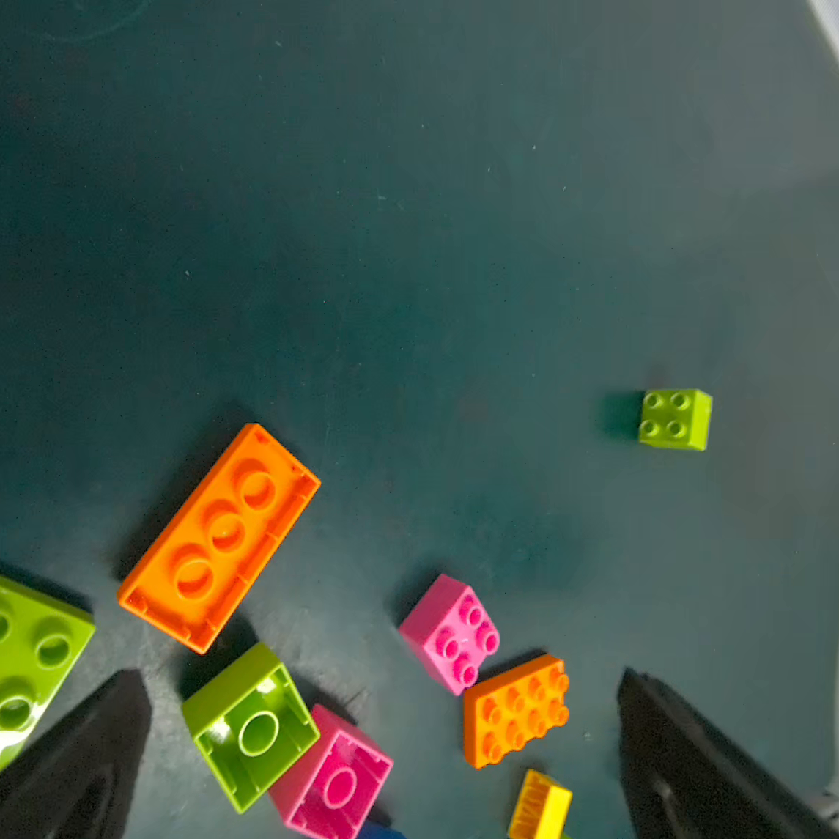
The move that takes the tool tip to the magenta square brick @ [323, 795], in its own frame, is 22 mm left, 93 mm down and 34 mm forward.
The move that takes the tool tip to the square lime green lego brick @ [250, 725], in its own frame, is 45 mm left, 65 mm down and 40 mm forward.
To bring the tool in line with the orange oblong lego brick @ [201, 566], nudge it left.
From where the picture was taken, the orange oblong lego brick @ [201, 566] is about 150 mm away.
